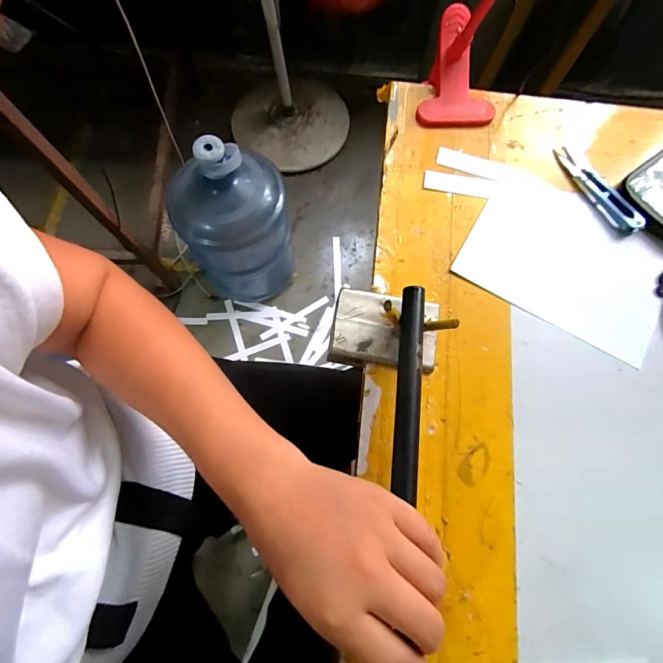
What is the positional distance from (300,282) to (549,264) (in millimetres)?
827

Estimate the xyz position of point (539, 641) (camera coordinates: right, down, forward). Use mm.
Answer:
(134, 200, 239)

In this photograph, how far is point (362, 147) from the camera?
3.910 ft

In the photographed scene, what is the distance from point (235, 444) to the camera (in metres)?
0.224

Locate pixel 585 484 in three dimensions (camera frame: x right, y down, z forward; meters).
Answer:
(0.182, 0.110, 0.268)

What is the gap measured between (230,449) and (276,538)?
57mm

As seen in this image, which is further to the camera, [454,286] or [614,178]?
[614,178]

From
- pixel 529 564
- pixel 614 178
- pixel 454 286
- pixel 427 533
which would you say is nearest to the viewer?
pixel 427 533

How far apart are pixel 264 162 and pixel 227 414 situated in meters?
0.707

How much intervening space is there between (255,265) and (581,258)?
652 millimetres

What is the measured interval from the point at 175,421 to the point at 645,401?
0.348 metres

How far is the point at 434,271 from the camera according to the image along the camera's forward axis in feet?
1.026

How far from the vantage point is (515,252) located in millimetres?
321

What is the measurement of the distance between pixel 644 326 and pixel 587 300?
0.047 meters

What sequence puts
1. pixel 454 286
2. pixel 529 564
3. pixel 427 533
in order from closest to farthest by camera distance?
pixel 427 533, pixel 529 564, pixel 454 286

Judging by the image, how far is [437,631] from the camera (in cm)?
18.6

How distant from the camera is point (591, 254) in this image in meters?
0.325

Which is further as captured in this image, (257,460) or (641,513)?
(641,513)

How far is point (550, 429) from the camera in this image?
281 millimetres

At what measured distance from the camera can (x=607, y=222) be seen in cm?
33.3

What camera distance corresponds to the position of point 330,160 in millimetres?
1189

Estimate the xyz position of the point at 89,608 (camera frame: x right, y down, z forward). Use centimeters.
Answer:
(-16.9, 19.3, 24.6)

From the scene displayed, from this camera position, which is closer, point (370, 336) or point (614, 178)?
point (370, 336)
